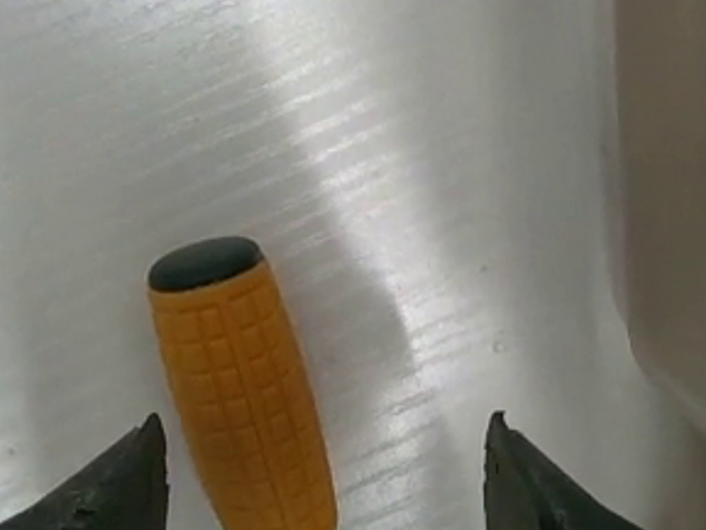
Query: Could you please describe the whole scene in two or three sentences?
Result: An orange object with a dark end cap and a grid-like textured surface lies on a shiny, pale grey or white surface. Two dark gripper fingertips reach in from the bottom of the picture, one on each side of the object. A plain beige or brownish shape runs along the right edge.
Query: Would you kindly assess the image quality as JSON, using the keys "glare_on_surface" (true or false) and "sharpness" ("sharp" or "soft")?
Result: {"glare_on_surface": true, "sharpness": "soft"}
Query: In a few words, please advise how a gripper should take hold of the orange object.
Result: Grip its textured sides.
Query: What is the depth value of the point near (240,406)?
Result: It's about 15.0 centimetres away.
